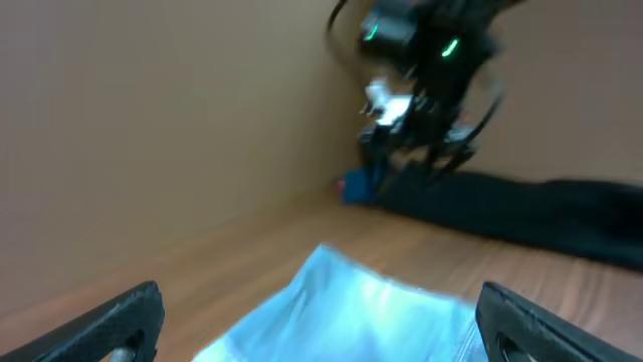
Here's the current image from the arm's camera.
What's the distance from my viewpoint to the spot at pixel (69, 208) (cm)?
Its depth is about 50 cm.
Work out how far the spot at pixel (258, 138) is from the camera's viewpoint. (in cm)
About 74 cm.
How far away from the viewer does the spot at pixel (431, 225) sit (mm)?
I'd say 619 mm.
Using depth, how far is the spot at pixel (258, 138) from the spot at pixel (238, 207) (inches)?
About 6 in, straight-line.
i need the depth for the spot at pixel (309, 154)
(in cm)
The depth is 87 cm.
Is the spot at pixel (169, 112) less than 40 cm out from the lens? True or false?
false
